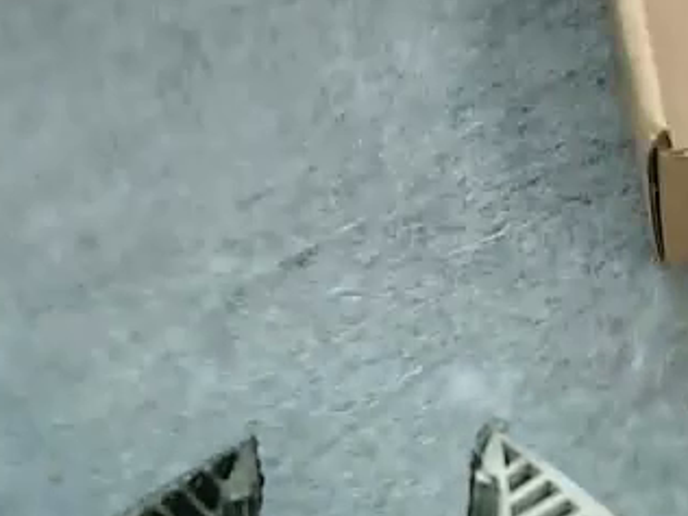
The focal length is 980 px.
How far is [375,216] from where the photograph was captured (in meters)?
0.260

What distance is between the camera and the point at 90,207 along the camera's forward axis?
11.67 inches

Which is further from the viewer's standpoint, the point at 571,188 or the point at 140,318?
the point at 140,318

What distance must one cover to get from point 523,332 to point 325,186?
2.83 inches

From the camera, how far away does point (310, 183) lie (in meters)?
0.273

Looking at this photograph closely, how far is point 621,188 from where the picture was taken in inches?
9.48

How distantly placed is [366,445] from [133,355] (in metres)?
0.074

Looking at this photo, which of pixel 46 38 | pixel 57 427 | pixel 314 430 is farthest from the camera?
pixel 46 38

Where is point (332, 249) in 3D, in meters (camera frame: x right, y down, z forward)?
(-0.003, -0.002, 0.260)

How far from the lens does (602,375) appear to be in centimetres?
22.0

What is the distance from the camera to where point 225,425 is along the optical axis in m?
0.247

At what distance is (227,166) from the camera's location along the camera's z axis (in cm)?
28.6

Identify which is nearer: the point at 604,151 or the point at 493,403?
the point at 493,403

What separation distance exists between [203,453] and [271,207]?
7.1 centimetres

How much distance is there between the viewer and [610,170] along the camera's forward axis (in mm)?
244

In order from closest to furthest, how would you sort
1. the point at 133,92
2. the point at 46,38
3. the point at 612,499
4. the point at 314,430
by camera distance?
the point at 612,499
the point at 314,430
the point at 133,92
the point at 46,38

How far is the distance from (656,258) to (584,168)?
3.1cm

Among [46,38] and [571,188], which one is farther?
[46,38]

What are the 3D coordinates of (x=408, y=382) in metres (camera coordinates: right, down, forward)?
(0.015, 0.030, 0.235)

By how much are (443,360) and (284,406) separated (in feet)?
0.136

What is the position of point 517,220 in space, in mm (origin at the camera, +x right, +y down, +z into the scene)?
(43, -9, 246)

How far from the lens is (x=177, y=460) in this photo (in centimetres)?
24.7

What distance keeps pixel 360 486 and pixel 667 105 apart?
0.118 m
